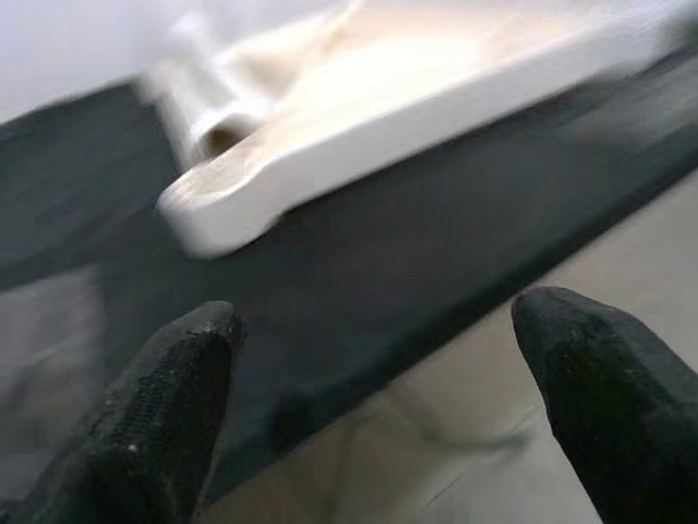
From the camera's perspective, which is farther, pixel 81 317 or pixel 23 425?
pixel 81 317

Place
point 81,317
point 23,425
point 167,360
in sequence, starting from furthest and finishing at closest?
point 81,317, point 23,425, point 167,360

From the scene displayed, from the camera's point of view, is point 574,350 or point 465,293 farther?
point 465,293

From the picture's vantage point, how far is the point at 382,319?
0.717 feet

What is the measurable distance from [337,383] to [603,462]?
0.135 meters

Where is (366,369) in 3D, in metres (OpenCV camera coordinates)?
(0.005, 0.048, 0.199)

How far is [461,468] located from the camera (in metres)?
0.817

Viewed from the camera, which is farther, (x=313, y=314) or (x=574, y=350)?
(x=313, y=314)

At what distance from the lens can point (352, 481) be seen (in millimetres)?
832

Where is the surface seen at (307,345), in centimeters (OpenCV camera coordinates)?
(-2.4, 4.0, 21.4)

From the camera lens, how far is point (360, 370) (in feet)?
0.654

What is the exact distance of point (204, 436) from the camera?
2.99 inches

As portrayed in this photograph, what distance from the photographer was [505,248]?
0.783ft

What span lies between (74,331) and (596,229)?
285 millimetres

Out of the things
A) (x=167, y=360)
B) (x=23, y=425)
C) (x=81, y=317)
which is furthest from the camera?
(x=81, y=317)

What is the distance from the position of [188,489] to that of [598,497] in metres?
0.066

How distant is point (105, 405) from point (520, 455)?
88.2cm

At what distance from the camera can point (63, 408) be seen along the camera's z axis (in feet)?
0.658

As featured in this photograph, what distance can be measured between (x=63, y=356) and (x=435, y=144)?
25.4cm

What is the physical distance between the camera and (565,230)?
239 millimetres

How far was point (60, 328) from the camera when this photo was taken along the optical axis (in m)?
0.245

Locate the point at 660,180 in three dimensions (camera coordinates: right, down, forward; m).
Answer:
(0.173, -0.047, 0.254)

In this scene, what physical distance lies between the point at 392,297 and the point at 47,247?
258 millimetres
